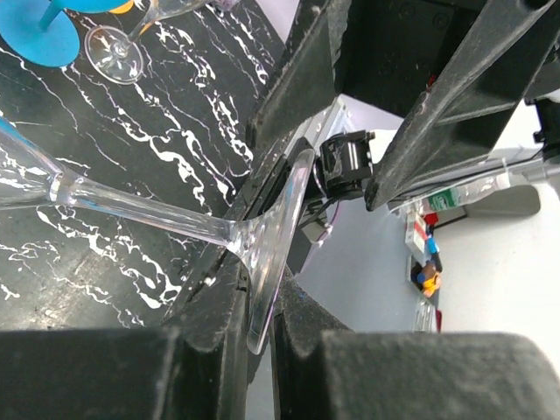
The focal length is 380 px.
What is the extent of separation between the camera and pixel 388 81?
182 millimetres

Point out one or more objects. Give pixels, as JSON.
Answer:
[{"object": "clear wine glass", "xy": [136, 208]}]

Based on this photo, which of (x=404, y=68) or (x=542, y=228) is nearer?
(x=404, y=68)

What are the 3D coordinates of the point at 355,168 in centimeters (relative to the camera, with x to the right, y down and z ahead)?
(9.8, -5.4, 49.9)

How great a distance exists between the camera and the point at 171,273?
41.3 centimetres

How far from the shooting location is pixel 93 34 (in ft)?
1.320

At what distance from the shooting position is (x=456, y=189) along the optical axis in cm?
87.0

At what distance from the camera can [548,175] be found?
75.6cm

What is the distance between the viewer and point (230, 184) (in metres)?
0.513

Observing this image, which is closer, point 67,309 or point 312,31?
point 312,31

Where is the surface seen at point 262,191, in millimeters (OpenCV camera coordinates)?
(-27, -28, 560)

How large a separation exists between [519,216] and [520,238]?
19.9 cm

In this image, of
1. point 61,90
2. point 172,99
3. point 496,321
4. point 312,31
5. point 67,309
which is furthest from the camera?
point 496,321

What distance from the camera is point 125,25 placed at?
1.441 ft

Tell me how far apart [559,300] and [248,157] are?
247.0cm

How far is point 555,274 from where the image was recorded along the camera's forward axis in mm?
2384

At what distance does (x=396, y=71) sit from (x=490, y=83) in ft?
0.138

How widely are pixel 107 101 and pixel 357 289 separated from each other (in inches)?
20.33
